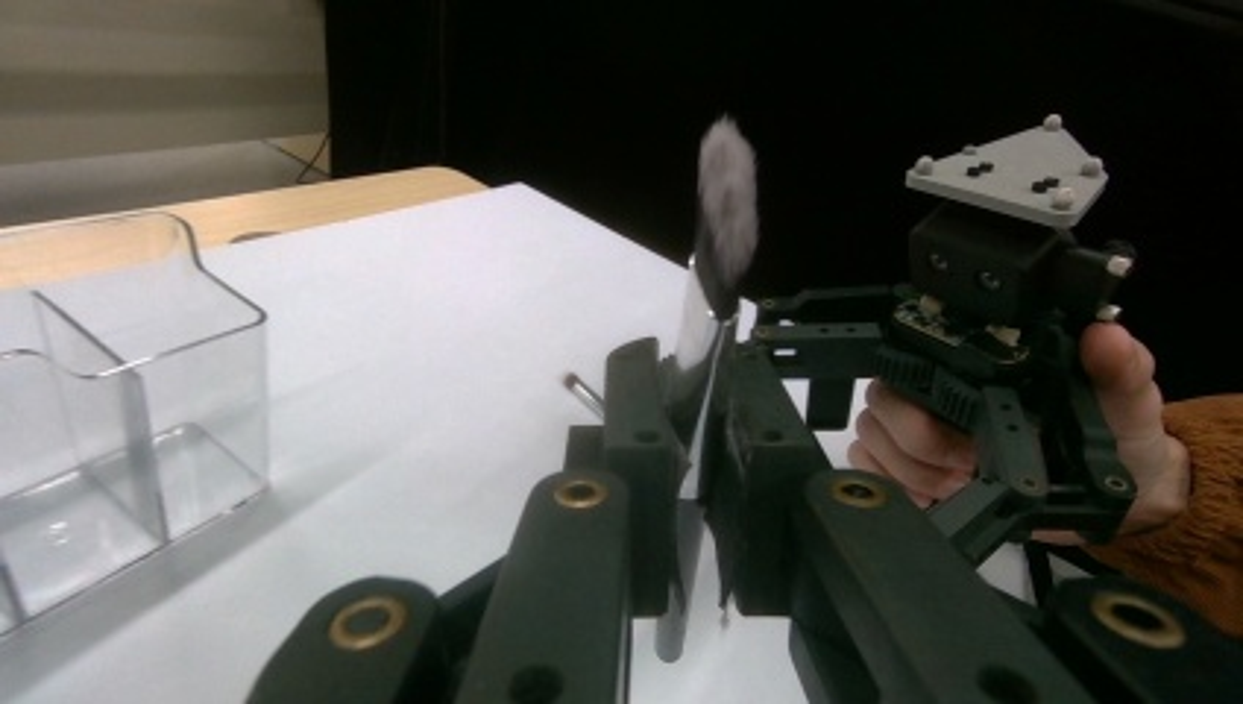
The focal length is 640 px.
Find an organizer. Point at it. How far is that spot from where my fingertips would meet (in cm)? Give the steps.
Where the fingertips would meet: at (677, 393), depth ≈ 11.4 cm
Organizer: at (130, 335), depth ≈ 23.5 cm
Forward = object depth − fingertip depth = 23.5 − 11.4 = 12.1 cm
Right of the fingertips ≈ -19.3 cm
Down from the fingertips ≈ -1.3 cm
Distance = √(forward² + right² + down²) = √(12.1² + (-19.3)² + (-1.3)²) = 22.8 cm
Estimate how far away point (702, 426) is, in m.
0.09
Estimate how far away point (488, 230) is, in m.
0.52
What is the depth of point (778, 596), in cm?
8.0
